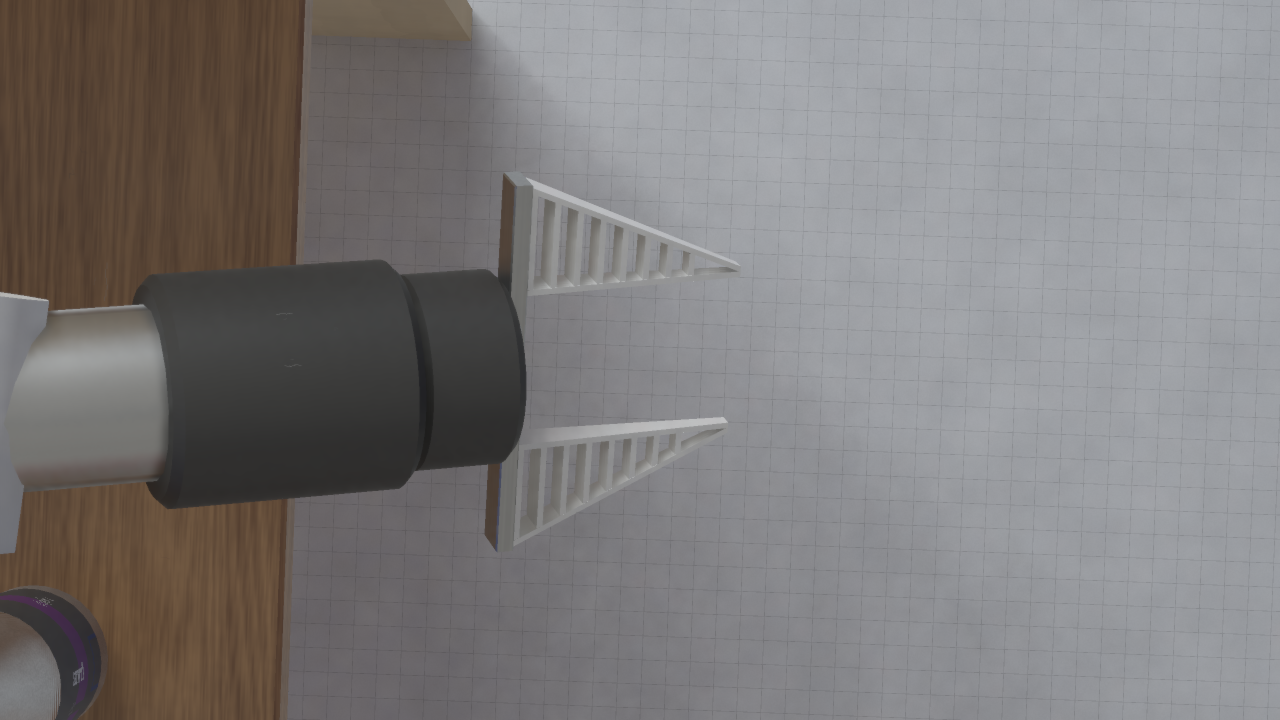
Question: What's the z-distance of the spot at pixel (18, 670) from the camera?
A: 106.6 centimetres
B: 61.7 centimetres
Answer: A

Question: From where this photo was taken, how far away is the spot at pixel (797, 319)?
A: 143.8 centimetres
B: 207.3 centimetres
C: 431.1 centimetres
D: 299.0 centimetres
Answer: B

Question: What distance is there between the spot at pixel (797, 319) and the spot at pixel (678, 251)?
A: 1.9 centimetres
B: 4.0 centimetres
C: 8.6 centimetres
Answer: C

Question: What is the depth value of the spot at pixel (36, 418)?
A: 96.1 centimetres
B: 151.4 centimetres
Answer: A

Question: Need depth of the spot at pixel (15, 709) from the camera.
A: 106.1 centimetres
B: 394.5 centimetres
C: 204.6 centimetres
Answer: A

